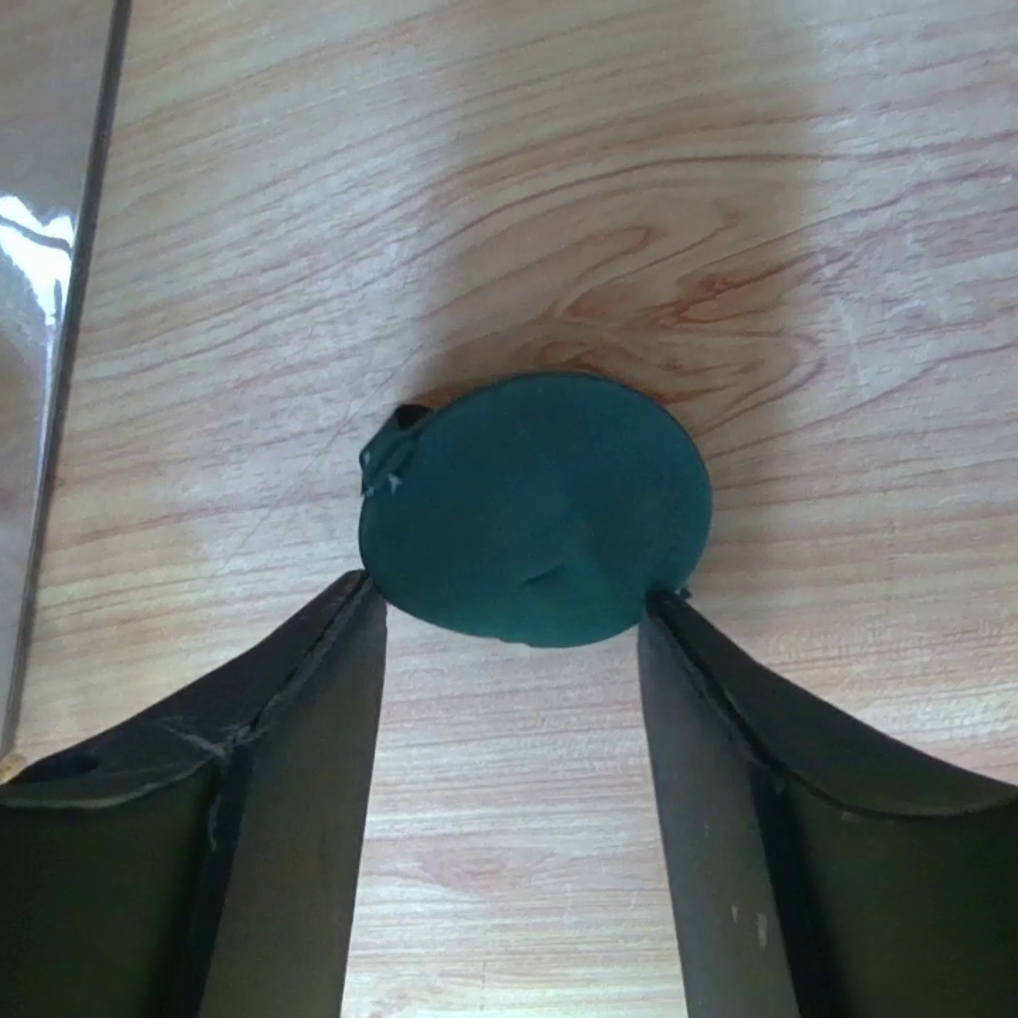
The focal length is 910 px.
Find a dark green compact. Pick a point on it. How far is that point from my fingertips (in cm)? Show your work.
Where the fingertips would meet: pixel (517, 611), depth ≈ 14.9 cm
Dark green compact: pixel (536, 485), depth ≈ 13.3 cm
Ahead = object depth - fingertip depth = 13.3 - 14.9 = -1.6 cm
Right of the fingertips ≈ 0.3 cm
Down from the fingertips ≈ -2.0 cm
Total distance = √(ahead² + right² + down²) = √((-1.6)² + 0.3² + (-2.0)²) = 2.6 cm
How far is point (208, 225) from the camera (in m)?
0.13
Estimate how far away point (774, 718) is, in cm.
9.1
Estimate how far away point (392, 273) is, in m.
0.13
